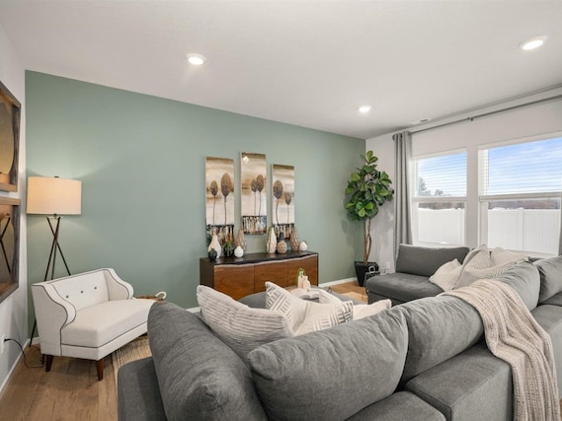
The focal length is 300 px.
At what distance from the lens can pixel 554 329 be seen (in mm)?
1645

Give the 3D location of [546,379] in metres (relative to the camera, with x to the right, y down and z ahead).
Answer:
(1.22, 0.77, 1.31)

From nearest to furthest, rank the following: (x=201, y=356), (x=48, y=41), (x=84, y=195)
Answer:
(x=201, y=356) < (x=48, y=41) < (x=84, y=195)

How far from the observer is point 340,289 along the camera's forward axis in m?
4.78

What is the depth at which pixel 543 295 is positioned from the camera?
6.66 ft

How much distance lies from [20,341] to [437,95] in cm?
481

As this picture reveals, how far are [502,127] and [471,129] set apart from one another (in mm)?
369

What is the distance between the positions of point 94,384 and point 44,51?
2.70 metres

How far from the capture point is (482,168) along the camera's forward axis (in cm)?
384

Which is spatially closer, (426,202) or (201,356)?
(201,356)

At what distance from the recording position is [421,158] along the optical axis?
4585 mm

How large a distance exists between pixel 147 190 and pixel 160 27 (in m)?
1.82

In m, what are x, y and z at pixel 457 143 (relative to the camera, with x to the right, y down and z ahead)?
(2.48, -0.94, 4.06)

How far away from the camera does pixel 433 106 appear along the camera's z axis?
374 cm

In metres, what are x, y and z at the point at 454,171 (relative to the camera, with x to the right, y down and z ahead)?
(2.50, -0.57, 4.17)

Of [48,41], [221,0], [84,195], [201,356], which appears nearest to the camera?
[201,356]

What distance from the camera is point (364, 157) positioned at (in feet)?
17.6

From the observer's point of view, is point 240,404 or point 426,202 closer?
point 240,404

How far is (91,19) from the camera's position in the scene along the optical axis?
82.3 inches

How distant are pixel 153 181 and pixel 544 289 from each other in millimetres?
3751

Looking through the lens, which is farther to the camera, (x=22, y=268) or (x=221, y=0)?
(x=22, y=268)

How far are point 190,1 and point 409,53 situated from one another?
1.76 m

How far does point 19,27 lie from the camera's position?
220 centimetres
